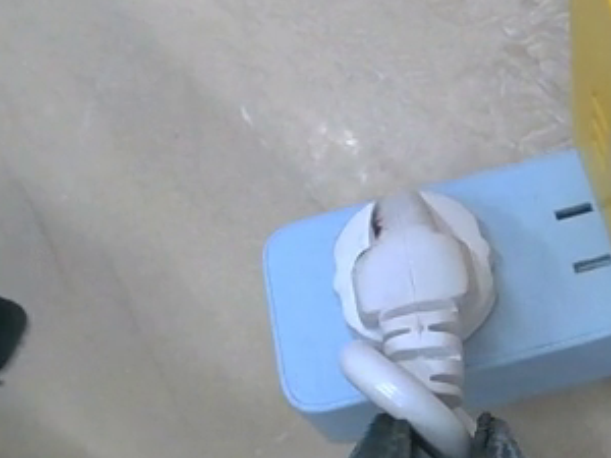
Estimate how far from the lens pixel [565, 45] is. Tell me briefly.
227 mm.
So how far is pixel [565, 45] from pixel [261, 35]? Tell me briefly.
Roughly 85 mm in a straight line.
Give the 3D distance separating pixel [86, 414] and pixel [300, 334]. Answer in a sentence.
My estimate is 107 mm.
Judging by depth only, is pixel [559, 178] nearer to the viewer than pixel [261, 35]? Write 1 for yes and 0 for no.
1
